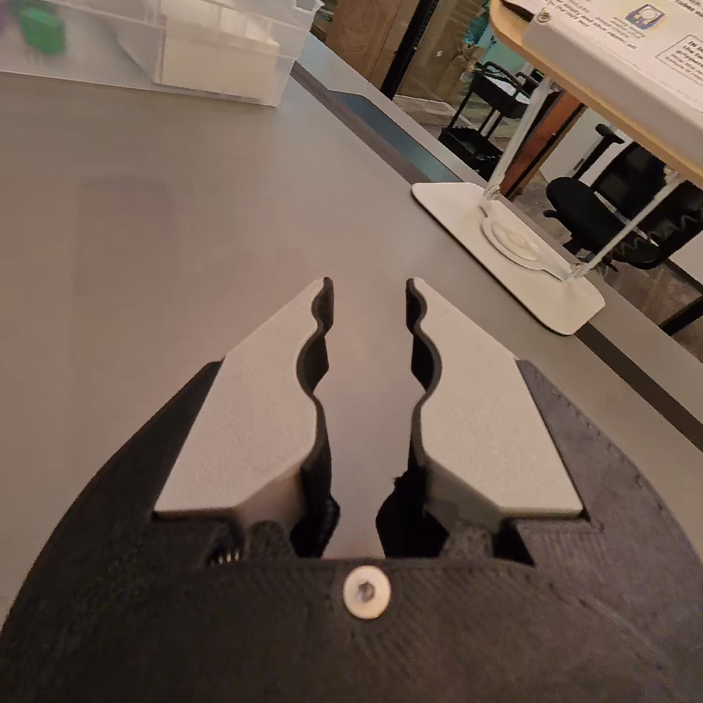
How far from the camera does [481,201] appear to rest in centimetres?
45.4

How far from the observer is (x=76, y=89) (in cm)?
28.1

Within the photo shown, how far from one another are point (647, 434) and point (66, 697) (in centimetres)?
38.2

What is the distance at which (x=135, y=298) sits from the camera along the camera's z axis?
201 mm

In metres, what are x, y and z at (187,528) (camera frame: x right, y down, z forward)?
(-0.025, 0.026, 0.064)

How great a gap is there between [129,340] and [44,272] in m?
0.053

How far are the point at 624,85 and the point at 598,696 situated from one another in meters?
0.379

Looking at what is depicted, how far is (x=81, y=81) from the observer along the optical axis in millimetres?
290

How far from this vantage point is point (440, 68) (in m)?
3.416

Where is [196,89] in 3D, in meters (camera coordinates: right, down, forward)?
(-0.138, -0.236, 0.341)

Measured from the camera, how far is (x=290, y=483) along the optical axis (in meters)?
0.070

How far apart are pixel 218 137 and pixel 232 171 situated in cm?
4.7

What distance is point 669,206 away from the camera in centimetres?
163.7

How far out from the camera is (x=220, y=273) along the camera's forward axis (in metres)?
0.233

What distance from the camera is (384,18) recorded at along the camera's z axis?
268.8 centimetres

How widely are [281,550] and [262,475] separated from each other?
14 millimetres

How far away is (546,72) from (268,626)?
0.422 meters

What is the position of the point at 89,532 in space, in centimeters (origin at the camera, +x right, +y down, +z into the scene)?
(-3.9, 2.7, 6.4)
